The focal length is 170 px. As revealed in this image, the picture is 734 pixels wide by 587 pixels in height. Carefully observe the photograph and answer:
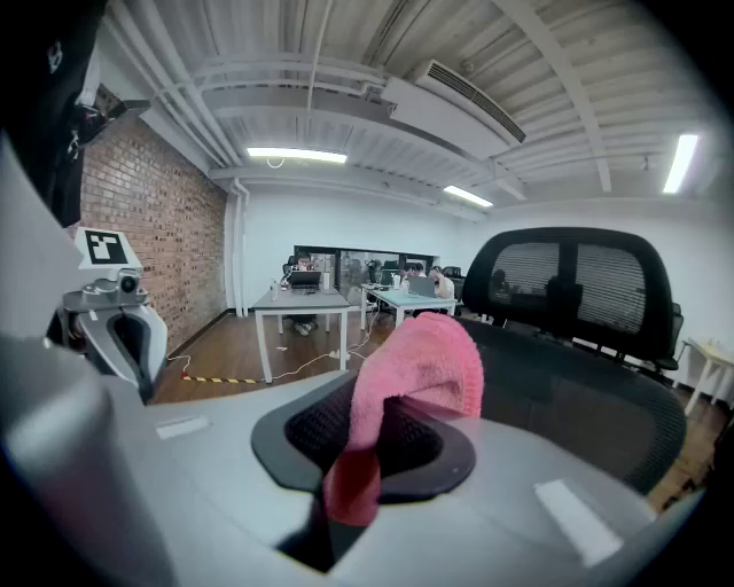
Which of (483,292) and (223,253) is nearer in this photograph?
(483,292)

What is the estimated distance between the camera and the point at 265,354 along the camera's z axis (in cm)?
127.7

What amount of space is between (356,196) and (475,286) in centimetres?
349.7

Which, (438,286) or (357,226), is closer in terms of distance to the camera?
(438,286)

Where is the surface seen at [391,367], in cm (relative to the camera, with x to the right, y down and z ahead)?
(1.2, 4.2, 8.7)

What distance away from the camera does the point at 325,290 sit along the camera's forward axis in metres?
1.933

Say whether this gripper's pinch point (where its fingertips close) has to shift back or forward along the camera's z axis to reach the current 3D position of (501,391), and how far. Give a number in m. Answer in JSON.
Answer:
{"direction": "forward", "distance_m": 0.097}

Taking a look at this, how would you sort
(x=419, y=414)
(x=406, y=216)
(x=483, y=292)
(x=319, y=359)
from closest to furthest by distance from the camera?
(x=419, y=414) < (x=483, y=292) < (x=319, y=359) < (x=406, y=216)

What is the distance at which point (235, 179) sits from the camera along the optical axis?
2055 millimetres

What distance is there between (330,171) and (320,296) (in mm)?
2237

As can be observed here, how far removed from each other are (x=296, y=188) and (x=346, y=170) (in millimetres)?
1018

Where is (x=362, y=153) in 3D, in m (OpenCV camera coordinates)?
(-0.087, -2.176, 2.361)

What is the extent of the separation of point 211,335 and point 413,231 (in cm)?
417.5

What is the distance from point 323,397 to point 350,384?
2.2cm

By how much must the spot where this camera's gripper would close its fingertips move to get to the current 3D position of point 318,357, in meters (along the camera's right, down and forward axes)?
(-0.563, 0.726, 1.746)

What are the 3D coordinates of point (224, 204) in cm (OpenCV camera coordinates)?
(-262.9, -153.5, 243.4)

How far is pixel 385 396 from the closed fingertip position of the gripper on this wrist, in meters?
0.029

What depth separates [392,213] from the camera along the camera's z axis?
3.501 metres

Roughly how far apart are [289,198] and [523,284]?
3.569m

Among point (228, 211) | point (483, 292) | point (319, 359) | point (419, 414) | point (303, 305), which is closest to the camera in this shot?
point (419, 414)

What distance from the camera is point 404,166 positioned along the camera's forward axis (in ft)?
8.836

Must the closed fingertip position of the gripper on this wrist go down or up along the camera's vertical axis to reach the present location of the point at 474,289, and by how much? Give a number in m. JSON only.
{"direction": "up", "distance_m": 0.052}

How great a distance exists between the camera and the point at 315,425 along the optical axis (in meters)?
0.064

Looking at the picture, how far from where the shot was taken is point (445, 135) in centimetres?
152.2

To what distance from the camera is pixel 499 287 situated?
25.7 centimetres

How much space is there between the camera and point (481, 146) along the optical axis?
5.068 feet

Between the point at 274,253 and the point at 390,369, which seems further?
the point at 274,253
